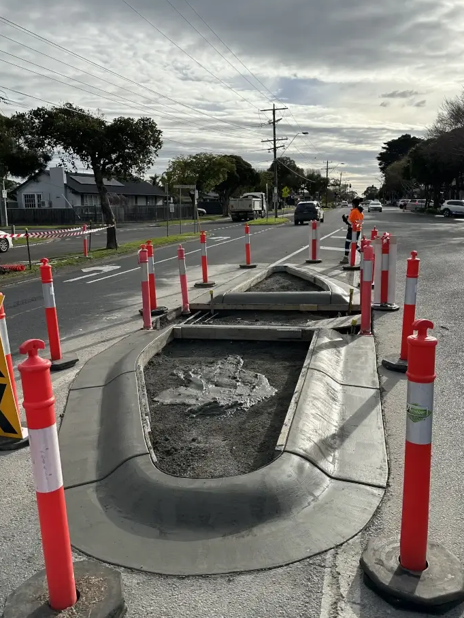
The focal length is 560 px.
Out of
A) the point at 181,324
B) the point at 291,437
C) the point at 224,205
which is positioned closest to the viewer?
the point at 291,437

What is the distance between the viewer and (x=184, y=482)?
3.63 m

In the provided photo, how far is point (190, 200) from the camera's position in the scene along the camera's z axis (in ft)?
260

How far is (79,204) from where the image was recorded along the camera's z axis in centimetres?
6125

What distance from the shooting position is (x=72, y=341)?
26.9 feet

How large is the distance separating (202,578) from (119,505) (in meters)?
0.91

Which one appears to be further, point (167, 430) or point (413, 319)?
point (413, 319)

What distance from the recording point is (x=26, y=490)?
401 cm

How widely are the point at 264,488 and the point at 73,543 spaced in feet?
3.91

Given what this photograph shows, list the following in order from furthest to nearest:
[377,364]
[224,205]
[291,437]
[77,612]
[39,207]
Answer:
[224,205]
[39,207]
[377,364]
[291,437]
[77,612]

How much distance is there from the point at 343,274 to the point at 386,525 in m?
10.4

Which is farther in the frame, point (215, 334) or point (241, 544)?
point (215, 334)

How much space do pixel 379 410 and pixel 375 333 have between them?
2.87m

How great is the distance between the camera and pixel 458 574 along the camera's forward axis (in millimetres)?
2848

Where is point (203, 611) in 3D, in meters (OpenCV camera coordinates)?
(-0.14, 1.47, 2.72)

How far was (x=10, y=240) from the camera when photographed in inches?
942

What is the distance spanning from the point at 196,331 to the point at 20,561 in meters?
4.40

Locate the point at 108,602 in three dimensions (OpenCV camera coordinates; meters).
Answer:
(-0.59, 1.42, 2.71)

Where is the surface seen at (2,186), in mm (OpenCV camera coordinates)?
(-13413, -7158, 32428)

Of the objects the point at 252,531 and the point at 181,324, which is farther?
the point at 181,324

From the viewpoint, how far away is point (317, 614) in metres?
2.67

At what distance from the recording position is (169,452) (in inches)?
169

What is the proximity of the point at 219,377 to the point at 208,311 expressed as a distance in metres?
3.59
